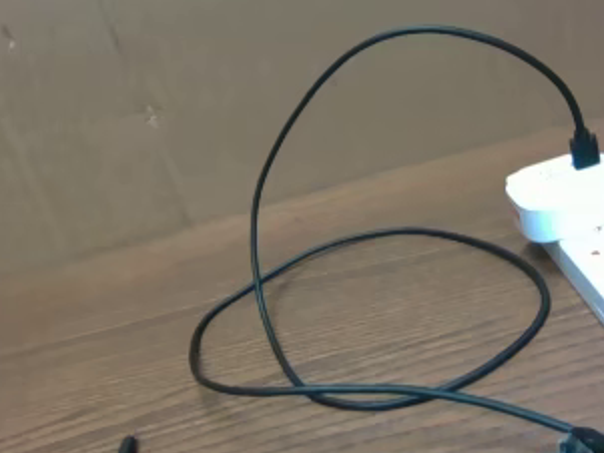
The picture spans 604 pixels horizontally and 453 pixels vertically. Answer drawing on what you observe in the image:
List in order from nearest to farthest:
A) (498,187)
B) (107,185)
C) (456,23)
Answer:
(498,187), (456,23), (107,185)

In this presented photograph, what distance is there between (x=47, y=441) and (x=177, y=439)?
0.100m

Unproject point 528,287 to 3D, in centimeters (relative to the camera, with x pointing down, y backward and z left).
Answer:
(3.7, -41.1, -13.7)

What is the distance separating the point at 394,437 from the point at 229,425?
0.323 feet

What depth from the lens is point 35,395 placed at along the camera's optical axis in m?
0.464

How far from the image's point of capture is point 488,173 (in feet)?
1.816

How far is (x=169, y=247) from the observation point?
61.5cm

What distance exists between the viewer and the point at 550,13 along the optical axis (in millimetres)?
561

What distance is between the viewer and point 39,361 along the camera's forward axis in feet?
1.649

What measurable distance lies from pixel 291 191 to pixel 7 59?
295 millimetres

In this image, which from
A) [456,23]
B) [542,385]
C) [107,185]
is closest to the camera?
[542,385]

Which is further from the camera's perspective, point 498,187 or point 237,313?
point 498,187

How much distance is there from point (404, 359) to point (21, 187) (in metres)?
0.439

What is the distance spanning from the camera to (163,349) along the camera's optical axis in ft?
1.537

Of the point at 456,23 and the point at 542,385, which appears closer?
the point at 542,385

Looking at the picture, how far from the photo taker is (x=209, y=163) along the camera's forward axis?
62.0 centimetres

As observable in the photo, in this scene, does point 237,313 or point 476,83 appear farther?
point 476,83

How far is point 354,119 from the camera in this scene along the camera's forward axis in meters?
0.599

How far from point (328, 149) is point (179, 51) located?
0.163 metres

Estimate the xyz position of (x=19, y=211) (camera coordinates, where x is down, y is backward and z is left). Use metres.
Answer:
(-0.015, -0.645, 0.291)

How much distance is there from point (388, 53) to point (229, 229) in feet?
0.699

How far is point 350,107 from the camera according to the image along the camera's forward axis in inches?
23.43

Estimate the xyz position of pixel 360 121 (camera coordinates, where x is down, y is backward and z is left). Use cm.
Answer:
(-9.6, -60.0, -5.1)
